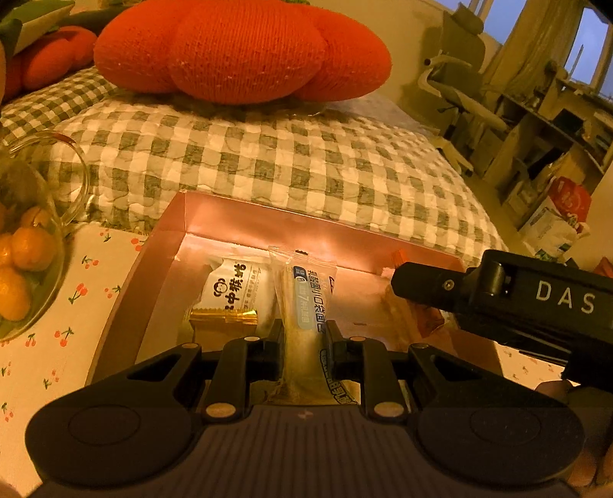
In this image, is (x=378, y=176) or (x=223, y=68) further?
(x=378, y=176)

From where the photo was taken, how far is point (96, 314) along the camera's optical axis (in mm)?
158

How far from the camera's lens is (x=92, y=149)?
18.0 cm

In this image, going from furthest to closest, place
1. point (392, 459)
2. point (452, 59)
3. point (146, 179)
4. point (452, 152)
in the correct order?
point (452, 152) → point (452, 59) → point (146, 179) → point (392, 459)

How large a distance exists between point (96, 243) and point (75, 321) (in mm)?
73

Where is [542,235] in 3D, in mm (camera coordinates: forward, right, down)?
(1162, 1319, -137)

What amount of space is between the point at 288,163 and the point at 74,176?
0.19 meters

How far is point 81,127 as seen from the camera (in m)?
0.18

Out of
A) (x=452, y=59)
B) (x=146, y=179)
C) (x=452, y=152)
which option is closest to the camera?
(x=146, y=179)

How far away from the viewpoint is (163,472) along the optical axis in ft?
0.12

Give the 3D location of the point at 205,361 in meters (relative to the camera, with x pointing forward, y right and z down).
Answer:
(0.089, -0.034, 0.035)

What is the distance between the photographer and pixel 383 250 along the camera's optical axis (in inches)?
9.35

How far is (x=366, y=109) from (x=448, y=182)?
0.21 meters

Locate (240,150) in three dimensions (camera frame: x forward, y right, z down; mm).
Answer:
(223, -53, -92)

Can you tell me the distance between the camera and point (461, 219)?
0.910ft

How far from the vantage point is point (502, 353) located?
236mm

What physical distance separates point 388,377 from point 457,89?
6.348ft

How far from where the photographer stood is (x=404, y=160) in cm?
28.8

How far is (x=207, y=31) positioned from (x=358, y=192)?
0.19 m

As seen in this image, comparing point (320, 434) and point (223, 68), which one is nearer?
point (320, 434)

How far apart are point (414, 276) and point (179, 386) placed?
0.10 meters

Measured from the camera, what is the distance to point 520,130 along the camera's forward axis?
1453mm

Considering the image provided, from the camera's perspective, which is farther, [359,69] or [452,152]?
[452,152]
